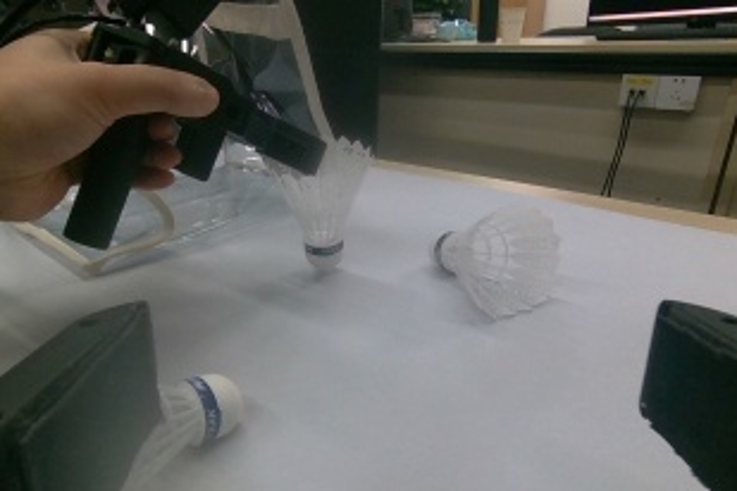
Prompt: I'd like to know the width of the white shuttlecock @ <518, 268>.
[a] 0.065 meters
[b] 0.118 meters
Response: a

